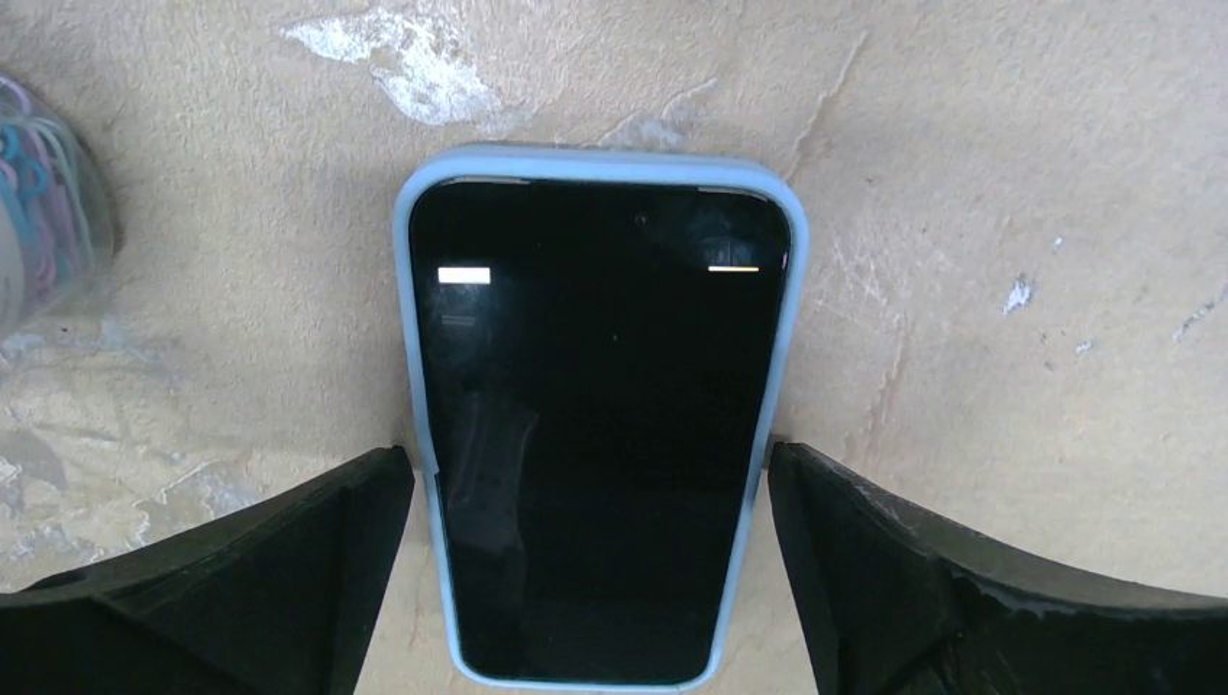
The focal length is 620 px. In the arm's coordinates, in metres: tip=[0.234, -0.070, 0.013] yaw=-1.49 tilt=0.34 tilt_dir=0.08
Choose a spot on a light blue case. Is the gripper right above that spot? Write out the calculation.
Light blue case: pixel (471, 159)
Spot straight below the gripper: (590, 458)
Offset right in the picture ≈ -0.019 m
Offset up in the picture ≈ 0.070 m
Picture right, in the arm's axes = (cos(yaw), sin(yaw)) = (cos(-1.49), sin(-1.49)) = (0.081, -0.997)
Picture up, in the arm's axes = (-sin(yaw), cos(yaw)) = (0.997, 0.081)
Move = offset right × picture right + offset up × picture up = -0.019 × (0.081, -0.997) + 0.070 × (0.997, 0.081) = (0.068, 0.025) m
Target = tip + move = (0.234, -0.070) + (0.068, 0.025) = (0.302, -0.045) m
Length of the move = √(0.068² + 0.025²) = 0.072 m
Lined up (within 0.02 m)? 0.072 ≥ 0.02, so no
